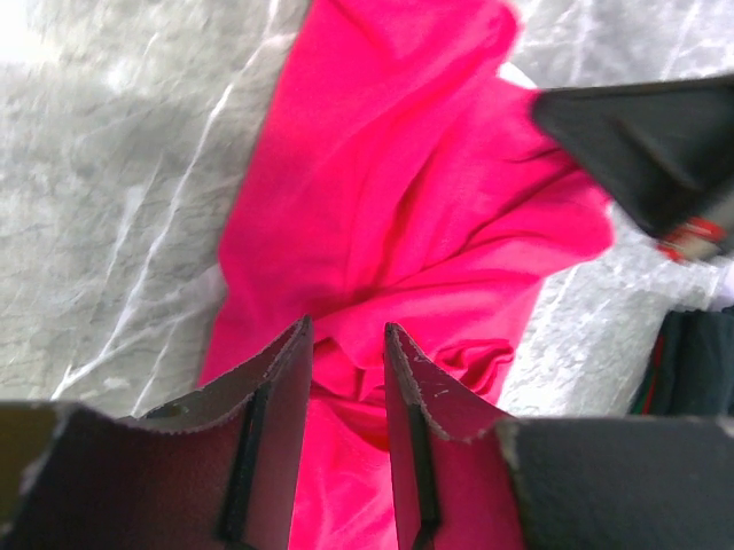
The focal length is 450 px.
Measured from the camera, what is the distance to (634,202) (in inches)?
7.42

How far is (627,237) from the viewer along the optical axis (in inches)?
15.64

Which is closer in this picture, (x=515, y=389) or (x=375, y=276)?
(x=375, y=276)

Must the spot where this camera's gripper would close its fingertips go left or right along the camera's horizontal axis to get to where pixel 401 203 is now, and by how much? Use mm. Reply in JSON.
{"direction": "right", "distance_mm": 23}

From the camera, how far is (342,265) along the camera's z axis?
0.649ft

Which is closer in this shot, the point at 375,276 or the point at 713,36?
the point at 375,276

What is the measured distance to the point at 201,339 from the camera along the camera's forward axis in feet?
0.622

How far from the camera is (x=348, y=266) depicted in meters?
0.200

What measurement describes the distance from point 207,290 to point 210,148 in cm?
5.7

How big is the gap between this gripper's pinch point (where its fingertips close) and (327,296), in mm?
52

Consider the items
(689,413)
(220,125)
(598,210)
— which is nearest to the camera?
(220,125)

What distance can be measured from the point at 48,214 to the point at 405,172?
5.25 inches

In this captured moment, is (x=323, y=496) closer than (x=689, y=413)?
Yes

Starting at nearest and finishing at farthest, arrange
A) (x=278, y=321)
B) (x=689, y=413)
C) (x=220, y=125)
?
1. (x=220, y=125)
2. (x=278, y=321)
3. (x=689, y=413)

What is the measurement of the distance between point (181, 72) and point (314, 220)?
0.072 metres

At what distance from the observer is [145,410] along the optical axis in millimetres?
185

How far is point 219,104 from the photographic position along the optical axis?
16.4 centimetres

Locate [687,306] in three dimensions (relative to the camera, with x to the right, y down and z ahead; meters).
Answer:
(0.402, 0.036, 0.554)

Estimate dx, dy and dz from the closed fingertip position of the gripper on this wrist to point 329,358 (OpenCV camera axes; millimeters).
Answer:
(-10, 18, 52)

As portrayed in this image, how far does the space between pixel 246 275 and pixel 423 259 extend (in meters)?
0.087

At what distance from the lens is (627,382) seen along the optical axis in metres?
0.515

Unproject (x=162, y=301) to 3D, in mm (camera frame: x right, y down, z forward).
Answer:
(-79, 9, 175)

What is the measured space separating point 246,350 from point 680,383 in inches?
20.50

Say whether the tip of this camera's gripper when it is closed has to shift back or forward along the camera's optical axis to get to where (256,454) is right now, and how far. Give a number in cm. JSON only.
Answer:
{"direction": "back", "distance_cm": 7.8}

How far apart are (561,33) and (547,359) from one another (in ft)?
0.807

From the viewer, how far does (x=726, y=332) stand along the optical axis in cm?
50.0

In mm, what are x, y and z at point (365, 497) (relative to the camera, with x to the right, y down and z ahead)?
(0, 118, 239)
